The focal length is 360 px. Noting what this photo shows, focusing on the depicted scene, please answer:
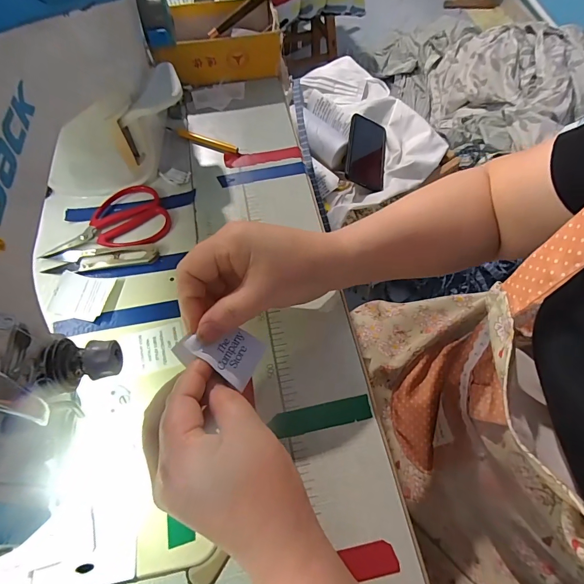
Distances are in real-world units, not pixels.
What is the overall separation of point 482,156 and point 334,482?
1.32 m

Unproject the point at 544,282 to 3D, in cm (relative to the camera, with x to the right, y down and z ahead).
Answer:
(16.0, -0.6, 22.9)

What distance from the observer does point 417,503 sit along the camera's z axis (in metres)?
0.39

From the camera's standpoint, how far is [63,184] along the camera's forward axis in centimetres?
35.6

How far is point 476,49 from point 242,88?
1328mm

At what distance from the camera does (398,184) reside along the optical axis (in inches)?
25.66

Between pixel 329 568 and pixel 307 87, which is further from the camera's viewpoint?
pixel 307 87

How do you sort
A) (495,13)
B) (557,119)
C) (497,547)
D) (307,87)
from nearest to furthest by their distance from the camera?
(497,547), (307,87), (557,119), (495,13)

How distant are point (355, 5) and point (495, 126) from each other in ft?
2.24

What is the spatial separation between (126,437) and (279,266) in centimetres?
16.8

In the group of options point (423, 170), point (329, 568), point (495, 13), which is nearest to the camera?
point (329, 568)

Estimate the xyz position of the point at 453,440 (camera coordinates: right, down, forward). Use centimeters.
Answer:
(16.8, 15.4, 37.6)

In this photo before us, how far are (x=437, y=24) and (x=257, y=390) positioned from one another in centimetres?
198.7

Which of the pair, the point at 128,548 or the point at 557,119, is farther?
the point at 557,119

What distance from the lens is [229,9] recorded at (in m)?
0.45

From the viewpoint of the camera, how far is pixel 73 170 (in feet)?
1.12

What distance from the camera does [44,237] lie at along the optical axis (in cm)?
34.7

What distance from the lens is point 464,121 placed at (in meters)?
1.35

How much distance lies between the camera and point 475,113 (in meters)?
1.34

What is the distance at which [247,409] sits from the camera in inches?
8.49

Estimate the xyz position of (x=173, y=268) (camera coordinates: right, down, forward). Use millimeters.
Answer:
(-108, -22, 330)

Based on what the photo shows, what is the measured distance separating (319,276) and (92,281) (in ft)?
0.68

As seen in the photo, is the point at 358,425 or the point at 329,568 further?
the point at 358,425
